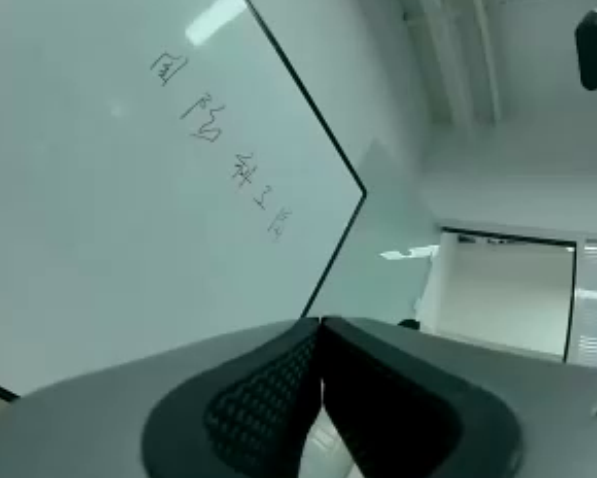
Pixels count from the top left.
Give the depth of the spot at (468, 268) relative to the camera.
3.12m
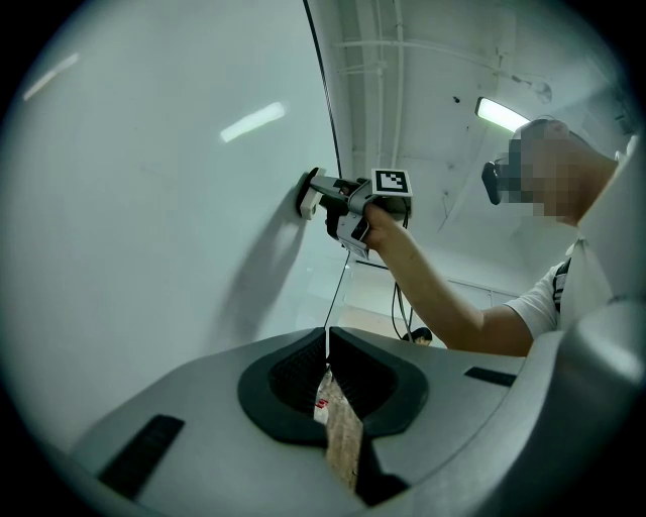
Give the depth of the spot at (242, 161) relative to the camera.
0.17m
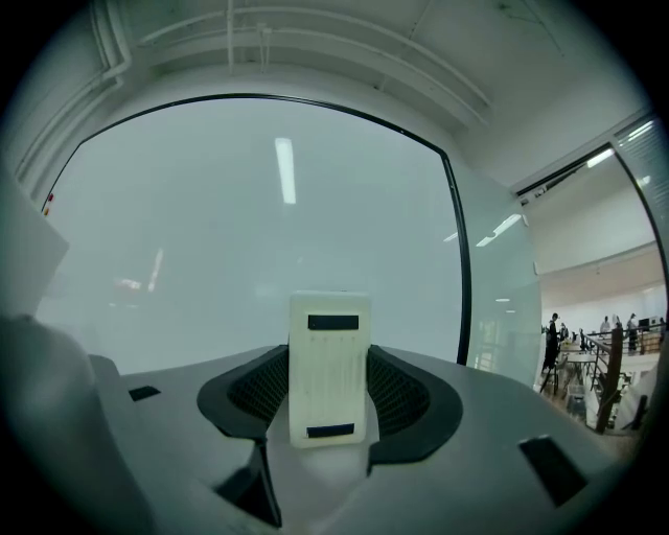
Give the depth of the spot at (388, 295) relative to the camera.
0.14m
